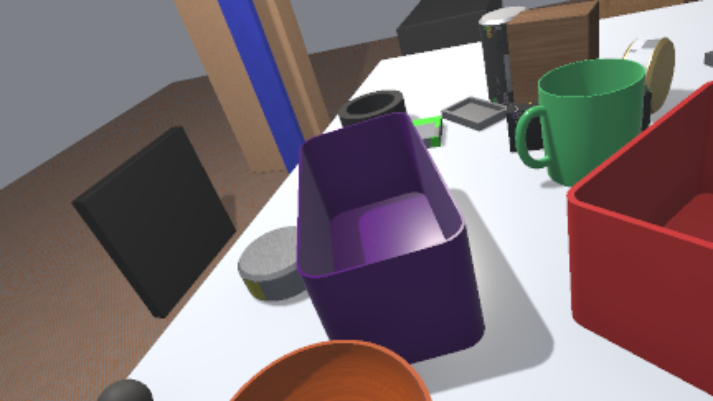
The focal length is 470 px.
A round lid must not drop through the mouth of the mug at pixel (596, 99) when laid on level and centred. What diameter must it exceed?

0.090 m

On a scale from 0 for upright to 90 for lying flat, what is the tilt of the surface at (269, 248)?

90 deg

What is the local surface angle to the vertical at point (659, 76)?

1 deg

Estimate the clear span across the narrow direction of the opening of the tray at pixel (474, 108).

0.046 m

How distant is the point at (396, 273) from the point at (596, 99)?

0.257 m

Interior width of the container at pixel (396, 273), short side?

0.116 m

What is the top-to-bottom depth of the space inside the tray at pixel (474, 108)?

0.008 m

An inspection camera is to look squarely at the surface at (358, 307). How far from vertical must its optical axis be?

90 deg

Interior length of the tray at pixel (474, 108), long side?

0.077 m

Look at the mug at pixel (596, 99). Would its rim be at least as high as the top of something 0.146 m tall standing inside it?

No

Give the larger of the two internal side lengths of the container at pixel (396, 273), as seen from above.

0.240 m

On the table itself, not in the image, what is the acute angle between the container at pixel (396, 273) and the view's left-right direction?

85 deg

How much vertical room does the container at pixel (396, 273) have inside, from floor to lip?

0.101 m

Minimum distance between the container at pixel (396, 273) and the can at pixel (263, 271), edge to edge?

0.006 m

